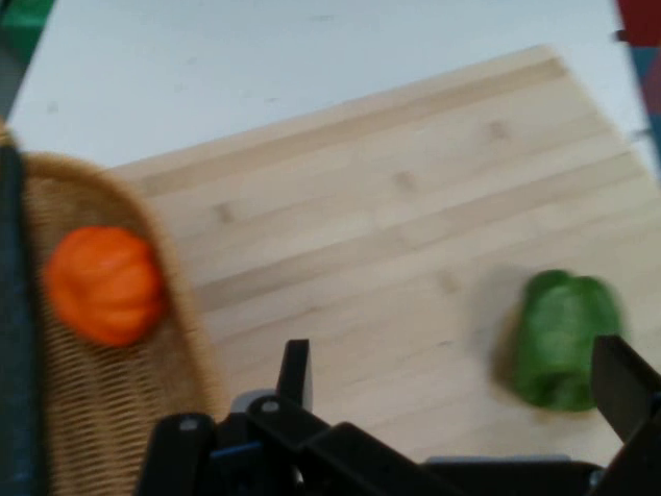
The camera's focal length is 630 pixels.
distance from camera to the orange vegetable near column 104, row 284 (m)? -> 0.401
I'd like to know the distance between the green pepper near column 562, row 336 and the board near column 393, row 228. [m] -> 0.163
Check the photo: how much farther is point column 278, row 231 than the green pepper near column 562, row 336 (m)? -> 0.121
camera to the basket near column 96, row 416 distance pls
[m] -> 0.433
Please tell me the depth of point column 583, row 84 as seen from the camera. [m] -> 0.579
